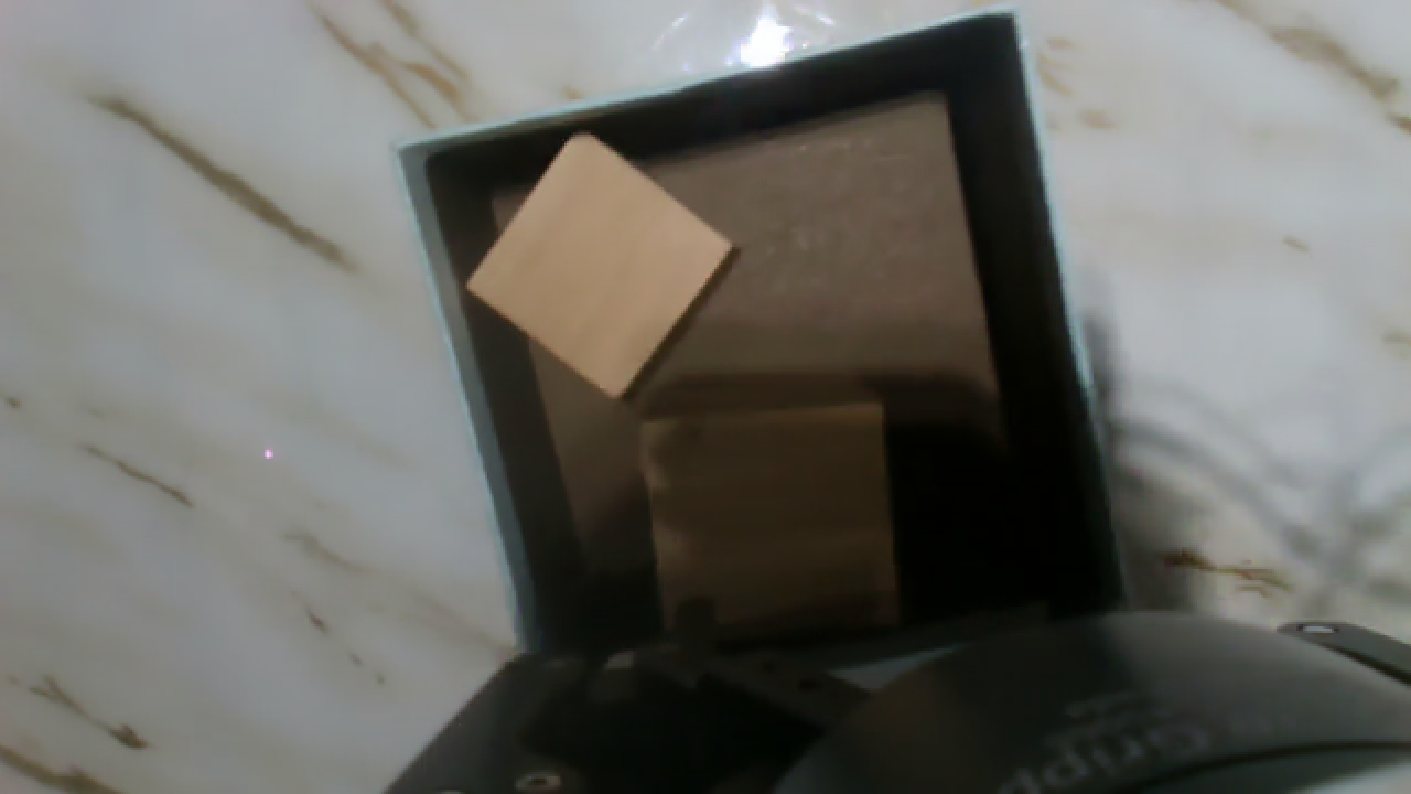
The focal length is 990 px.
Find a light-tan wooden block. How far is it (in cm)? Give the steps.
Pixel: (605, 256)
Endpoints: (541, 341), (657, 186)
Size in the image = sqrt((657 - 541)^2 + (341 - 186)^2) = 194 px
True size ≈ 4.9 cm
Depth = focal length * true size / size in the image = 990 * 4.9 / 194 = 25.0 cm
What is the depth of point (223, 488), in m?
0.32
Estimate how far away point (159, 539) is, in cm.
31.8
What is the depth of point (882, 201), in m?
0.29
